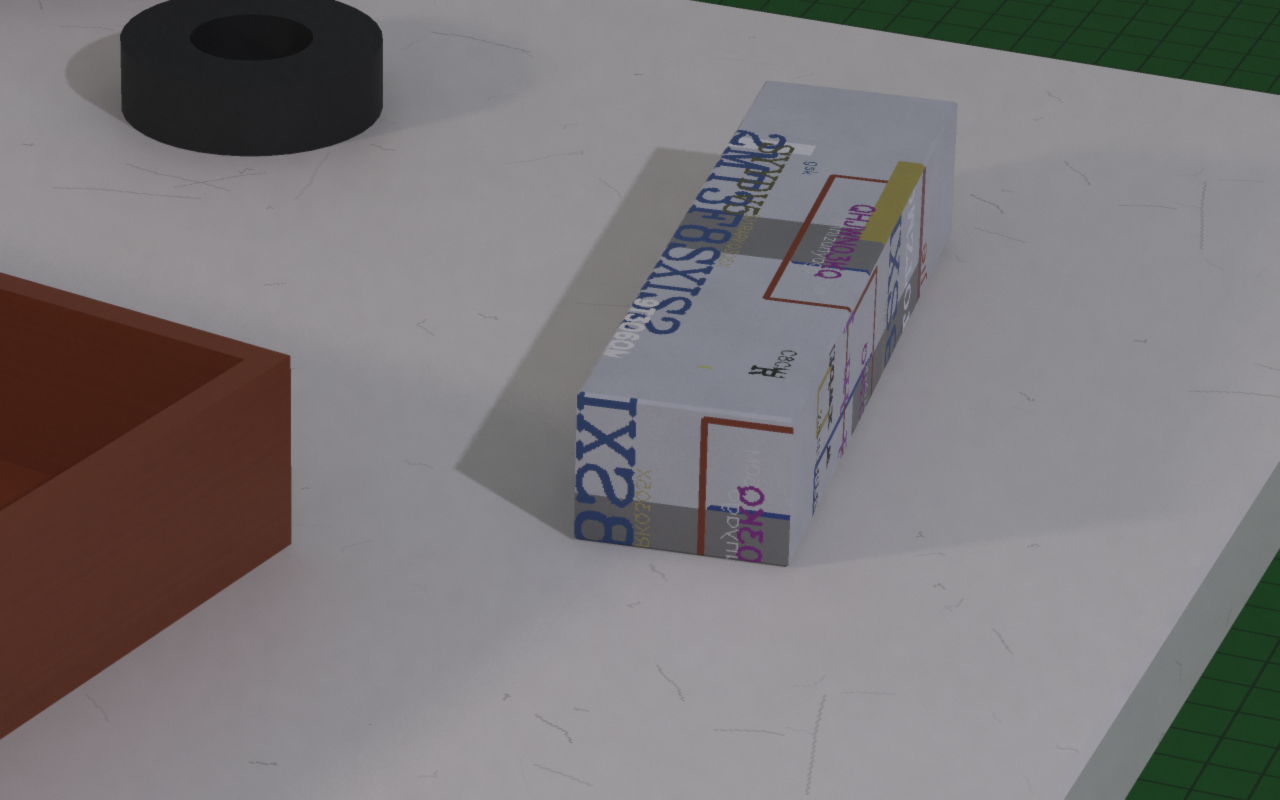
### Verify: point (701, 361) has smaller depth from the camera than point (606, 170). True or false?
true

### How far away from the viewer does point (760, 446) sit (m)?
It's about 1.21 meters away.

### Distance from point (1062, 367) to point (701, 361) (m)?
Roughly 0.12 meters in a straight line.

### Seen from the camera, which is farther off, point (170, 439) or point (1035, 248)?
I'd go with point (1035, 248).

